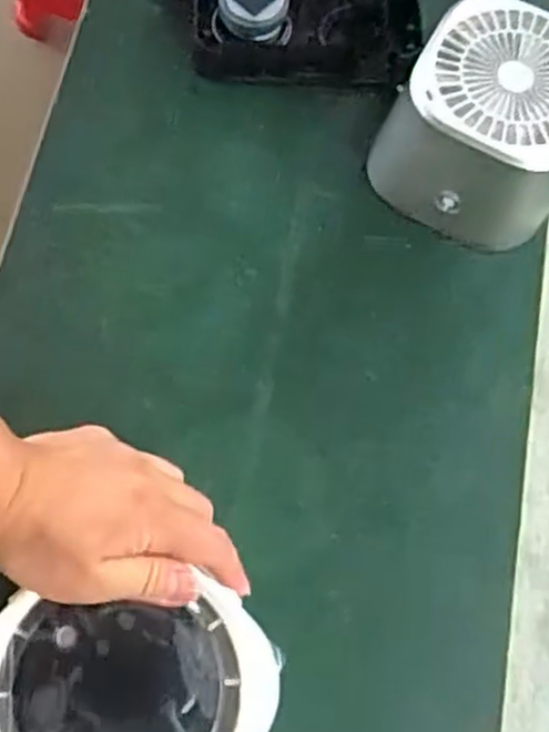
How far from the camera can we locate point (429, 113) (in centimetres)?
52.9

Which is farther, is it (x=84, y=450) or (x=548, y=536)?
(x=548, y=536)

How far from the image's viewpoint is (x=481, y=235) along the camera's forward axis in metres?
0.609

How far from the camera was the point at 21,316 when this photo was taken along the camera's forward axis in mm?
573

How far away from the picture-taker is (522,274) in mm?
605

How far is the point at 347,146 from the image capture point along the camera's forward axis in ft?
2.028

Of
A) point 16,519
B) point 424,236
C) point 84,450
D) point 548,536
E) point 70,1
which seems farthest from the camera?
point 70,1

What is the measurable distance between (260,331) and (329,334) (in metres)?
0.050

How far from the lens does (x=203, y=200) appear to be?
611 mm

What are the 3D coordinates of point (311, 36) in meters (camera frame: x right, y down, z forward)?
(0.028, -0.256, 0.630)

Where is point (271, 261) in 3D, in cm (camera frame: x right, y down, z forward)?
(-0.3, -7.8, 60.0)

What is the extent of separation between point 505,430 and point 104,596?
311mm

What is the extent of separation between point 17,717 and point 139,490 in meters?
0.125

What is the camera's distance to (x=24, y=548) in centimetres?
38.1

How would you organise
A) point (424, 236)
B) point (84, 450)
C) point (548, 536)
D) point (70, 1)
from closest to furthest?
point (84, 450) → point (548, 536) → point (424, 236) → point (70, 1)

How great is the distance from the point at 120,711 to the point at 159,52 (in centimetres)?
48.7

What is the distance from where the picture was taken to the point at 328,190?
61.6cm

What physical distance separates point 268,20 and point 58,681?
0.488 metres

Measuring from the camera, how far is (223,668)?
0.418 metres

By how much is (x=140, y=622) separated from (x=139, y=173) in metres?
0.348

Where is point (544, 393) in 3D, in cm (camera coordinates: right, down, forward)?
(19.0, 1.9, 58.4)

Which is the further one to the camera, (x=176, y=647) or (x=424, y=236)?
(x=424, y=236)
